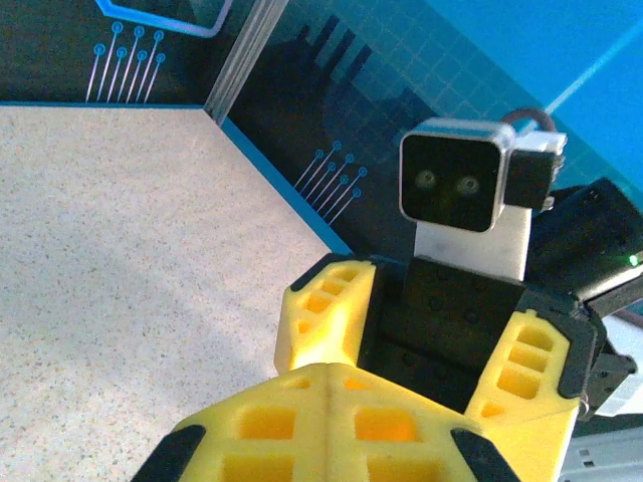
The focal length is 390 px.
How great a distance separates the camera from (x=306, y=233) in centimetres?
73.9

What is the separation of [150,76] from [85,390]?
1.817 feet

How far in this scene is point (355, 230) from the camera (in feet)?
2.58

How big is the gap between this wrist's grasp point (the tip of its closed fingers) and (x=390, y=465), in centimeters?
3.6

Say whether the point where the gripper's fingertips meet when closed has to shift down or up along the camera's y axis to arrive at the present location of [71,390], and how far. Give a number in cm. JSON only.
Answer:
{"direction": "down", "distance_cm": 10.3}

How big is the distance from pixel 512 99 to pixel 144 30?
590 mm

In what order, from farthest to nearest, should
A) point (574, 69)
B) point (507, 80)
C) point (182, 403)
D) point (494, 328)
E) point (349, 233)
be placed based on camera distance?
point (349, 233), point (507, 80), point (574, 69), point (182, 403), point (494, 328)

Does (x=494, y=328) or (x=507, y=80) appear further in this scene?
(x=507, y=80)

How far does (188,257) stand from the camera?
1.762ft

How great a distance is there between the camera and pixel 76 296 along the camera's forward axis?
1.359 feet

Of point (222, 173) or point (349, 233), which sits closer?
point (222, 173)

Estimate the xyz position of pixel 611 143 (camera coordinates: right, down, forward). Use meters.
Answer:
(0.412, -0.138, 0.549)

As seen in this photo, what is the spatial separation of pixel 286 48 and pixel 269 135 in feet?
0.57

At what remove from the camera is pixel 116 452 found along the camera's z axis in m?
0.34

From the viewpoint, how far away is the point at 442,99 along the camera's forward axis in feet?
2.11

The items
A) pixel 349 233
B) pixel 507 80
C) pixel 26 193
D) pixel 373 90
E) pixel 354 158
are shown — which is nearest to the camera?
pixel 26 193

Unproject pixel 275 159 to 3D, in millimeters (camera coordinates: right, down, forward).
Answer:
(-98, -175, 843)

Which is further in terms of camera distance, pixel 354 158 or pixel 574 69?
pixel 354 158

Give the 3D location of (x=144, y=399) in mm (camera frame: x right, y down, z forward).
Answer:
(-176, 158, 385)

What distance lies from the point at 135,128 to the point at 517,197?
65.9 cm

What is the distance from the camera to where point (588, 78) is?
54.2 cm

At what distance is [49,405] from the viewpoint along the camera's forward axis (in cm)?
33.9

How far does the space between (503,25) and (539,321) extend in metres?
0.59

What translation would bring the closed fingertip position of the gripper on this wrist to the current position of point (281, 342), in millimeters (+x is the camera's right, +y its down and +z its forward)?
(-16, 3, 49)

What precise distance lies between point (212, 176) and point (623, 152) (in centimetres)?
63.4

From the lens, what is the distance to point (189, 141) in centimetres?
71.8

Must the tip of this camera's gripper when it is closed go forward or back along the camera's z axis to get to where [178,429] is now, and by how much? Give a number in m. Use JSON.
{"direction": "back", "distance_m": 0.030}
